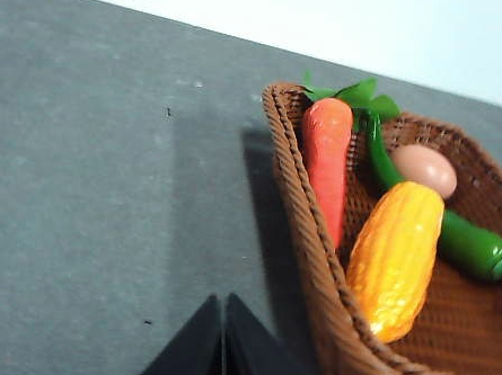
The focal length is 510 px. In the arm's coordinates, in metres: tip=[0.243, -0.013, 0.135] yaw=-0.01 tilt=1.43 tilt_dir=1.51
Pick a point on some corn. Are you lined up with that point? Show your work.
Corn: at (397, 257)
Going straight down, the gripper lands: below the picture
Error right in the picture ≈ 0.116 m
Error up in the picture ≈ 0.135 m
Picture right, in the arm's axes = (cos(yaw), sin(yaw)) = (cos(-0.01), sin(-0.01)) = (1.000, -0.010)
Picture up, in the arm's axes = (-sin(yaw), cos(yaw)) = (0.010, 1.000)
Move = error right · picture right + error up · picture up = 0.116 · (1.000, -0.010) + 0.135 · (0.010, 1.000) = (0.117, 0.134) m
New position = tip + move = (0.243, -0.013) + (0.117, 0.134) = (0.360, 0.121) m
Distance to move = √(0.117² + 0.134²) = 0.178 m
Lined up (within 0.02 m)? 0.178 ≥ 0.02, so no
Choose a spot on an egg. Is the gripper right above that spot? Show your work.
Egg: at (424, 170)
Going straight down, the gripper lands: below the picture
Error right in the picture ≈ 0.185 m
Error up in the picture ≈ 0.275 m
Picture right, in the arm's axes = (cos(yaw), sin(yaw)) = (cos(-0.01), sin(-0.01)) = (1.000, -0.010)
Picture up, in the arm's axes = (-sin(yaw), cos(yaw)) = (0.010, 1.000)
Move = error right · picture right + error up · picture up = 0.185 · (1.000, -0.010) + 0.275 · (0.010, 1.000) = (0.188, 0.273) m
New position = tip + move = (0.243, -0.013) + (0.188, 0.273) = (0.431, 0.260) m
Distance to move = √(0.188² + 0.273²) = 0.331 m
Lined up (within 0.02 m)? 0.331 ≥ 0.02, so no
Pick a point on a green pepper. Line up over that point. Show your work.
Green pepper: at (469, 243)
Going straight down, the gripper lands: below the picture
Error right in the picture ≈ 0.193 m
Error up in the picture ≈ 0.192 m
Picture right, in the arm's axes = (cos(yaw), sin(yaw)) = (cos(-0.01), sin(-0.01)) = (1.000, -0.010)
Picture up, in the arm's axes = (-sin(yaw), cos(yaw)) = (0.010, 1.000)
Move = error right · picture right + error up · picture up = 0.193 · (1.000, -0.010) + 0.192 · (0.010, 1.000) = (0.195, 0.190) m
New position = tip + move = (0.243, -0.013) + (0.195, 0.190) = (0.438, 0.177) m
Distance to move = √(0.195² + 0.190²) = 0.272 m
Lined up already (within 0.02 m)? 0.272 ≥ 0.02, so no
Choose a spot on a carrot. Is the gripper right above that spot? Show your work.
Carrot: at (328, 157)
Going straight down, the gripper lands: below the picture
Error right in the picture ≈ 0.094 m
Error up in the picture ≈ 0.239 m
Picture right, in the arm's axes = (cos(yaw), sin(yaw)) = (cos(-0.01), sin(-0.01)) = (1.000, -0.010)
Picture up, in the arm's axes = (-sin(yaw), cos(yaw)) = (0.010, 1.000)
Move = error right · picture right + error up · picture up = 0.094 · (1.000, -0.010) + 0.239 · (0.010, 1.000) = (0.096, 0.238) m
New position = tip + move = (0.243, -0.013) + (0.096, 0.238) = (0.339, 0.225) m
Distance to move = √(0.096² + 0.238²) = 0.257 m
Lined up (within 0.02 m)? 0.257 ≥ 0.02, so no
